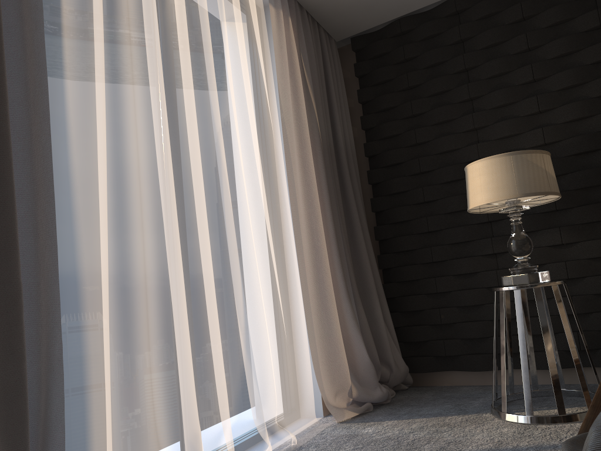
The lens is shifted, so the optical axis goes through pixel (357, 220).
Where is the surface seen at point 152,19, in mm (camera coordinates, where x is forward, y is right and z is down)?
(1894, -749, -738)

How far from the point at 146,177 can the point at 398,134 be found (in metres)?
2.08

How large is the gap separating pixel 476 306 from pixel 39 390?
99.0 inches

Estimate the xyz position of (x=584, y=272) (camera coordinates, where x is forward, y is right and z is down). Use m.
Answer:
(2.90, 1.28, 0.29)

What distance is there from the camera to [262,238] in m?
2.46

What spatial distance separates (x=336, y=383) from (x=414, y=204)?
1289 mm

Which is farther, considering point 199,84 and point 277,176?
point 277,176

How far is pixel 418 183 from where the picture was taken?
136 inches

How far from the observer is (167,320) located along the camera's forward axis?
176cm

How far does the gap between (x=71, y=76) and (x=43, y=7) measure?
0.65 feet

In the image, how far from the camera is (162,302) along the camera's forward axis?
5.79ft

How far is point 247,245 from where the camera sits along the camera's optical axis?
2.31 meters

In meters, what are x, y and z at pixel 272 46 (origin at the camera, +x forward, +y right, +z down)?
(3.21, -0.52, -1.08)

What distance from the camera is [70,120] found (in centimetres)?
154

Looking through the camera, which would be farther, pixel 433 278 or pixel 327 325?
pixel 433 278

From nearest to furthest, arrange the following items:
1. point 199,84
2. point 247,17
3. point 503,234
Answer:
point 199,84
point 247,17
point 503,234

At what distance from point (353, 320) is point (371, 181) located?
3.65ft

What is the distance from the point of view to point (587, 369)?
2.93 metres

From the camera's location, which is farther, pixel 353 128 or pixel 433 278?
pixel 353 128

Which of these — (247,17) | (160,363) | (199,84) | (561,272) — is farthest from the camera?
(561,272)

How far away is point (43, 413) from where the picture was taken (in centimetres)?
119

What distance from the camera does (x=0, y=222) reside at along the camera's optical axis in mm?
1128

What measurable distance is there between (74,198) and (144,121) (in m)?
0.44
